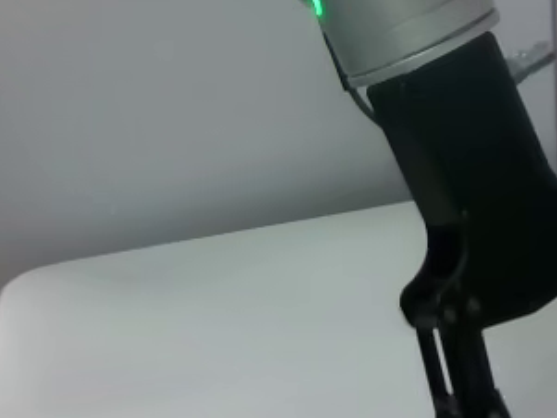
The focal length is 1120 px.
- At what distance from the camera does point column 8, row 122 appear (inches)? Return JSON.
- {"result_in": 28.3}
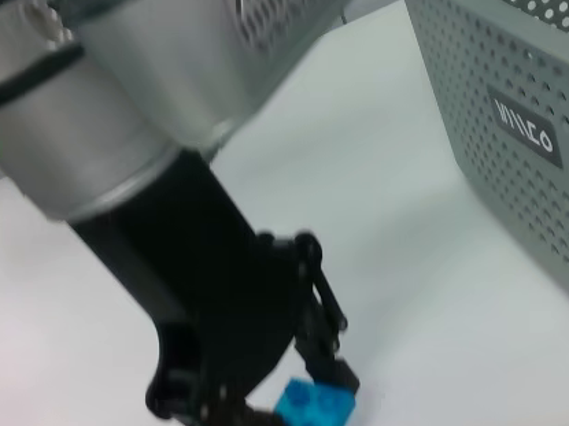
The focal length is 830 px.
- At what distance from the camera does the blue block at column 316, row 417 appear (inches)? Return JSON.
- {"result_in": 13.8}
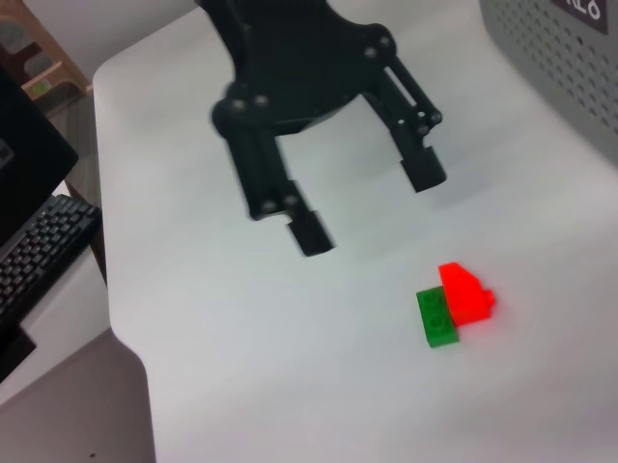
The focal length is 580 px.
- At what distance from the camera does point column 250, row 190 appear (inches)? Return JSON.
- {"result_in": 9.9}
